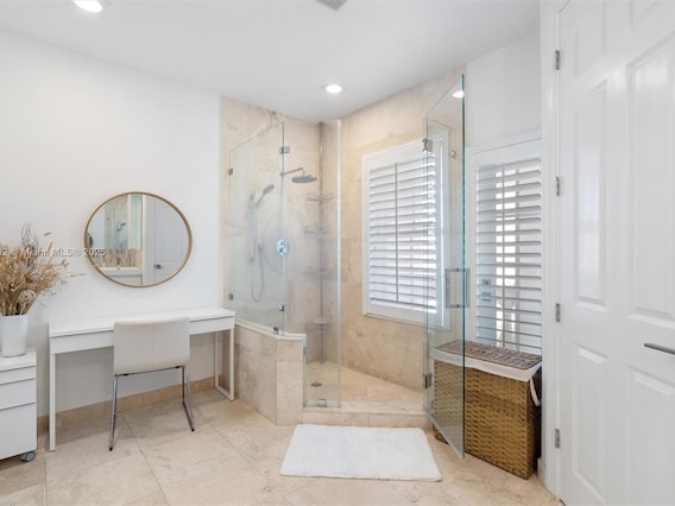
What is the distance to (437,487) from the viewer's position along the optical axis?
6.33 ft

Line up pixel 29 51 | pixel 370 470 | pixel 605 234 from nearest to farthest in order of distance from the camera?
1. pixel 605 234
2. pixel 370 470
3. pixel 29 51

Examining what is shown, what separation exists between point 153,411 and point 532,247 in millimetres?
3114

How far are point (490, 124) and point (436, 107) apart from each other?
1.36ft

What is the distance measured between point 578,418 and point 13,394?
10.1 ft

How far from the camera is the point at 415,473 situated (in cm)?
204

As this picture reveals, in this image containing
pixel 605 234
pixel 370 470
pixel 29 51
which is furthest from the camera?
pixel 29 51

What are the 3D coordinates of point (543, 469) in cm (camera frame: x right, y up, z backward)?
(111, -117, -193)

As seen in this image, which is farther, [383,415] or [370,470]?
[383,415]

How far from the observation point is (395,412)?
8.59 feet

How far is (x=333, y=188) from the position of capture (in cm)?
287

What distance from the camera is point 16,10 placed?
2.18 m

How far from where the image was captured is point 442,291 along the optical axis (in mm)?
2578

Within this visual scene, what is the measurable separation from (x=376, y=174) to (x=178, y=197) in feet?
6.02

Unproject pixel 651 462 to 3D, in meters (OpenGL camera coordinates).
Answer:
(1.12, -0.75, -1.28)

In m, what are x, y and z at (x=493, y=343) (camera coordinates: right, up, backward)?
(1.12, -0.65, -2.57)

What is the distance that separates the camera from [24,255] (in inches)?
90.4

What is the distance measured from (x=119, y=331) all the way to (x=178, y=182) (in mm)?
1411

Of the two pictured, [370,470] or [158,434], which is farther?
[158,434]

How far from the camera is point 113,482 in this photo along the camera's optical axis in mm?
1967

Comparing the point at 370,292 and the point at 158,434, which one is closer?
the point at 158,434

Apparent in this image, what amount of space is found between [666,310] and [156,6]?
295 centimetres

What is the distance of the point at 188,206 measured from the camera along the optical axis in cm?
322
